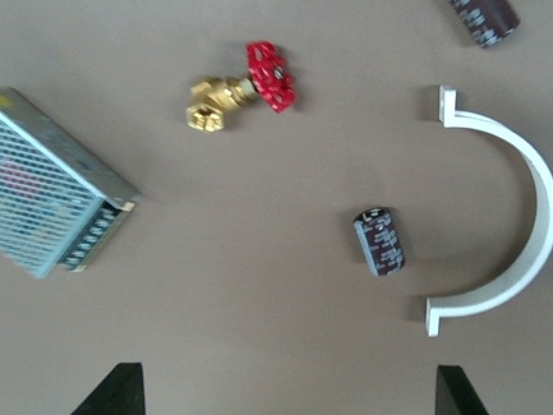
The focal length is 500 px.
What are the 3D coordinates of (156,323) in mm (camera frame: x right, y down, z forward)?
(-108, 105, 460)

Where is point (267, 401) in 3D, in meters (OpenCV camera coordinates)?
(-0.008, 0.185, 0.474)

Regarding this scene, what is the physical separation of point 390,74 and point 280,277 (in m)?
0.190

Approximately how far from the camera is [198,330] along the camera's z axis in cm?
45.6

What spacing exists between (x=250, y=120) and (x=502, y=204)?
209 millimetres

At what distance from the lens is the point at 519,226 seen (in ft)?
1.251

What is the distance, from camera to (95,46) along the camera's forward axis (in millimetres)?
383

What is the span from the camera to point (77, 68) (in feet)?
1.281

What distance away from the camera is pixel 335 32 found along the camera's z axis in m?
0.354

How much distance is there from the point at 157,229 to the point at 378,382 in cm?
24.2

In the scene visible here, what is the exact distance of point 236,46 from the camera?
0.368 m

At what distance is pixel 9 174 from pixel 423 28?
0.328 meters

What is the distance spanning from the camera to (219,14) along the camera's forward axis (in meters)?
0.362

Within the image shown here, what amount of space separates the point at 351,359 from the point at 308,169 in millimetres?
182

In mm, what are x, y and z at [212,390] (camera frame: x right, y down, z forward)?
(-60, 174, 478)

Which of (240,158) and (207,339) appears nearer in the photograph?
(240,158)

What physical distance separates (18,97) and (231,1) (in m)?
0.183

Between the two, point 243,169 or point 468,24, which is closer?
point 468,24

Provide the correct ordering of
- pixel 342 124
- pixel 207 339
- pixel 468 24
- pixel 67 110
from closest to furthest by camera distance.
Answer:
pixel 468 24, pixel 342 124, pixel 67 110, pixel 207 339

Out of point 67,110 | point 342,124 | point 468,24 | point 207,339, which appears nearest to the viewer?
point 468,24

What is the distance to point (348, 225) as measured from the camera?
40.3 centimetres

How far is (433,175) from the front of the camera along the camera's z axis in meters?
0.378

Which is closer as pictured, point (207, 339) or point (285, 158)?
point (285, 158)
